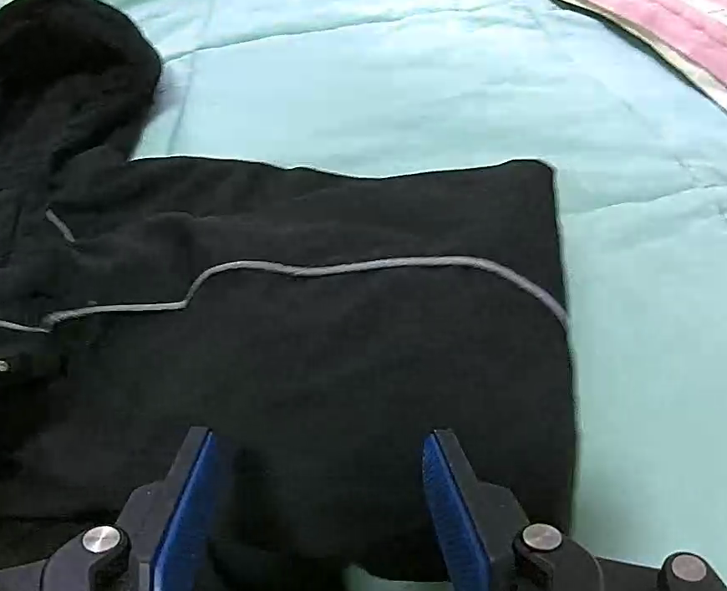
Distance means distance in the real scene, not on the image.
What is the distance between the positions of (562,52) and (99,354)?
1.545 feet

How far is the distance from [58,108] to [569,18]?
55.9cm

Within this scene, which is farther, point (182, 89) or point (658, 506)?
point (182, 89)

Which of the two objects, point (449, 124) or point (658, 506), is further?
point (449, 124)

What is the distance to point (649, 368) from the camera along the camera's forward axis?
0.742 feet

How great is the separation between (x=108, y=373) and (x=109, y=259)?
0.234 ft

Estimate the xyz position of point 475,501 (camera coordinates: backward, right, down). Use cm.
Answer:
(-8.9, 2.1, 3.8)

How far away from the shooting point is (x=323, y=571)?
0.576ft

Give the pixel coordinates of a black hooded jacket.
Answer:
(294, 322)

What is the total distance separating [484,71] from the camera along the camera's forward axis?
1.390 ft

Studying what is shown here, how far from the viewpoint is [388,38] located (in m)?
0.481

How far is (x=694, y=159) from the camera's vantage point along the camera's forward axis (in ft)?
1.075

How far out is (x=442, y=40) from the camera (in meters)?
0.469

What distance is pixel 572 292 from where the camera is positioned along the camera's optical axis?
0.262m

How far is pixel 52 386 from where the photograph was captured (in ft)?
0.734

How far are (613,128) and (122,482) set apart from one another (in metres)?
0.398

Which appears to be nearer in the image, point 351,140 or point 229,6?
point 351,140

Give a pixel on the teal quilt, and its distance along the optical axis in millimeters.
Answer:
(662, 272), 264 millimeters

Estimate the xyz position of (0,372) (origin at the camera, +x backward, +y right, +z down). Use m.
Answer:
(-0.202, -0.172, 0.036)
